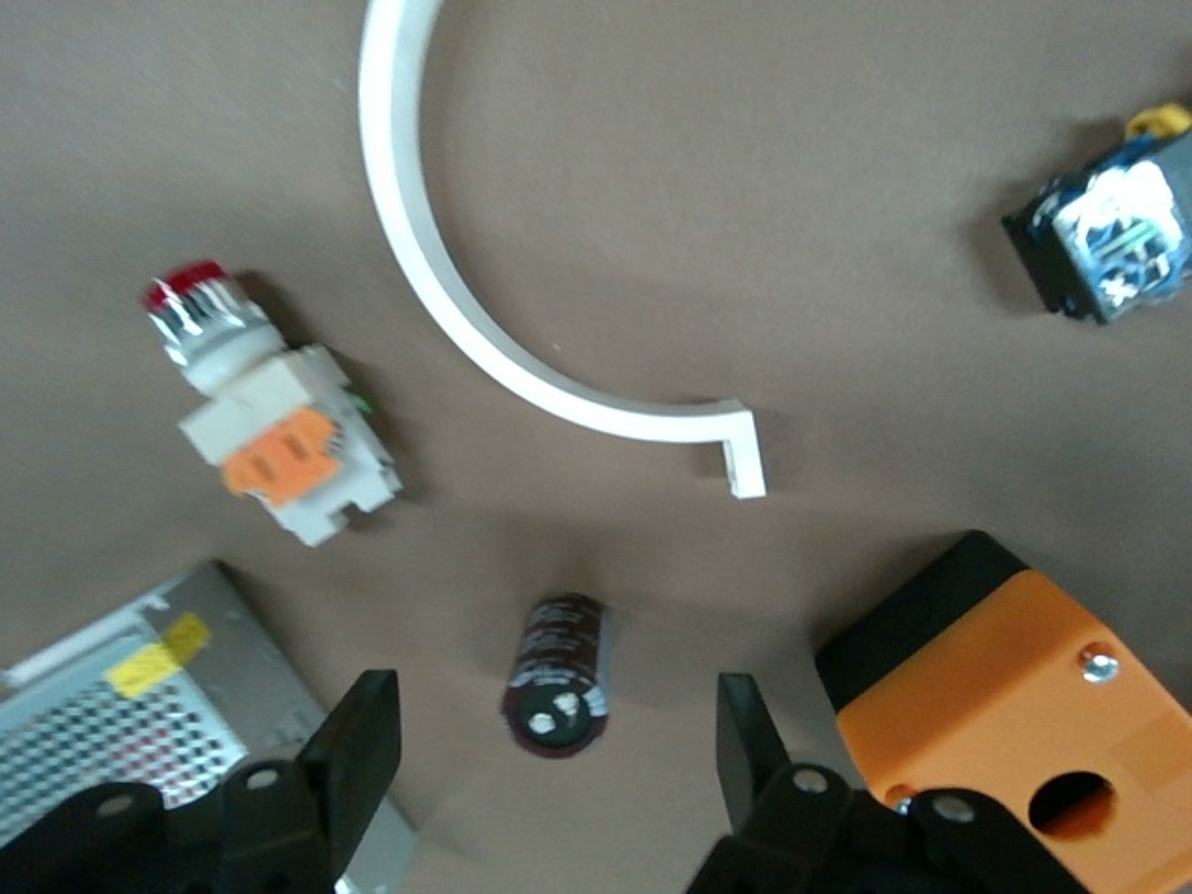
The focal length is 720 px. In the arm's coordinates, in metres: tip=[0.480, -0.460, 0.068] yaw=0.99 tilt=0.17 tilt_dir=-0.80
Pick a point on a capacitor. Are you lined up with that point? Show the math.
Capacitor: pixel (561, 675)
Where the gripper would land: (568, 648)
Error right in the picture: about -0.002 m
Error up in the picture: about -0.002 m
Picture right, in the arm's axes = (cos(yaw), sin(yaw)) = (cos(0.99), sin(0.99)) = (0.549, 0.836)
Picture up, in the arm's axes = (-sin(yaw), cos(yaw)) = (-0.836, 0.549)
Move = error right * picture right + error up * picture up = -0.002 * (0.549, 0.836) + (-0.002) * (-0.836, 0.549) = (0.001, -0.003) m
Target = tip + move = (0.480, -0.460) + (0.001, -0.003) = (0.481, -0.463) m
Distance to move = sqrt(0.001^2 + (-0.003)^2) = 0.003 m
Lined up (within 0.02 m)? 0.003 < 0.02, so yes
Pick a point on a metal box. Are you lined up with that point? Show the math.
Metal box: pixel (112, 708)
Where the gripper would land: (568, 648)
Error right in the picture: about -0.135 m
Error up in the picture: about -0.019 m
Picture right, in the arm's axes = (cos(yaw), sin(yaw)) = (cos(0.99), sin(0.99)) = (0.549, 0.836)
Picture up, in the arm's axes = (-sin(yaw), cos(yaw)) = (-0.836, 0.549)
Move = error right * picture right + error up * picture up = -0.135 * (0.549, 0.836) + (-0.019) * (-0.836, 0.549) = (-0.058, -0.123) m
Target = tip + move = (0.480, -0.460) + (-0.058, -0.123) = (0.422, -0.583) m
Distance to move = sqrt((-0.058)^2 + (-0.123)^2) = 0.136 m
Lined up (within 0.02 m)? 0.136 >= 0.02, so no
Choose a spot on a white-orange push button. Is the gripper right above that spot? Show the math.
White-orange push button: pixel (287, 427)
Where the gripper would land: (568, 648)
Error right in the picture: about -0.074 m
Error up in the picture: about 0.063 m
Picture right, in the arm's axes = (cos(yaw), sin(yaw)) = (cos(0.99), sin(0.99)) = (0.549, 0.836)
Picture up, in the arm's axes = (-sin(yaw), cos(yaw)) = (-0.836, 0.549)
Move = error right * picture right + error up * picture up = -0.074 * (0.549, 0.836) + 0.063 * (-0.836, 0.549) = (-0.093, -0.027) m
Target = tip + move = (0.480, -0.460) + (-0.093, -0.027) = (0.387, -0.487) m
Distance to move = sqrt((-0.093)^2 + (-0.027)^2) = 0.097 m
Lined up (within 0.02 m)? 0.097 >= 0.02, so no
